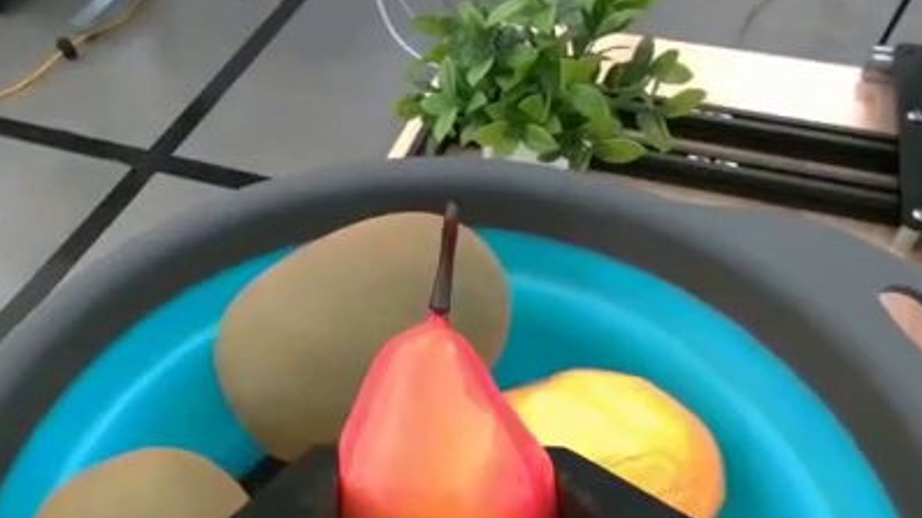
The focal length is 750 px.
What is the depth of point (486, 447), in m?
0.09
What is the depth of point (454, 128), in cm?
44.9
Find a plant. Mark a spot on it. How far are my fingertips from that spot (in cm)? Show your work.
Where the fingertips would meet: at (445, 487), depth ≈ 11.0 cm
Plant: at (516, 91), depth ≈ 42.1 cm
Ahead = object depth - fingertip depth = 42.1 - 11.0 = 31.1 cm
Right of the fingertips ≈ 6.9 cm
Down from the fingertips ≈ -16.7 cm
Straight-line distance = √(ahead² + right² + down²) = √(31.1² + 6.9² + (-16.7)²) = 36.0 cm
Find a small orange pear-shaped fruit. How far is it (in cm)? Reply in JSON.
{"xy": [444, 463], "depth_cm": 9.0}
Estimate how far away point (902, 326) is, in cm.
15.5
